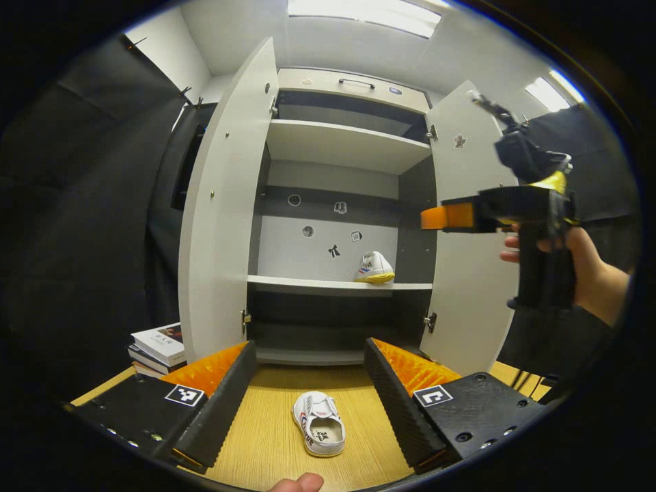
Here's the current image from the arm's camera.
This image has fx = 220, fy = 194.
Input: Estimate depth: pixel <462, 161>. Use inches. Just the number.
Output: 15.5
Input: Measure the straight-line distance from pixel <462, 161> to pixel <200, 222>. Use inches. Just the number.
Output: 20.3
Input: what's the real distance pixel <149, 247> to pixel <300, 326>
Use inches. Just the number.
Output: 31.3
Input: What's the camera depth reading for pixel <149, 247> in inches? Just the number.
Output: 29.9
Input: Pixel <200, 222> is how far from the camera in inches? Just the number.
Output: 8.1
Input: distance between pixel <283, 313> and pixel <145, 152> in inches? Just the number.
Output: 40.8
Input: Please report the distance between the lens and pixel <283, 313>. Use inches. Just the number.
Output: 26.4
